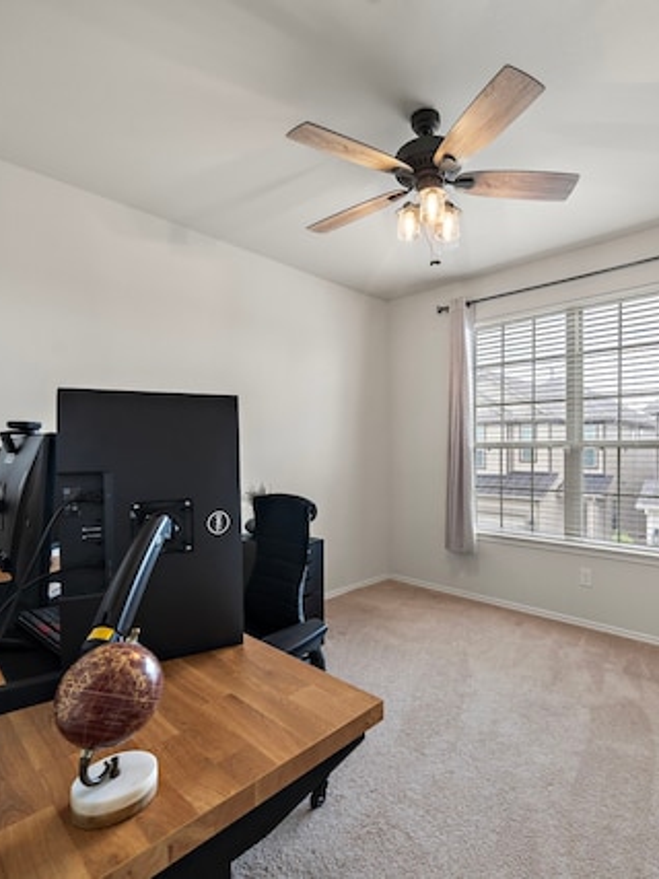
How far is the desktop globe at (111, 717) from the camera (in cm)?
66.0
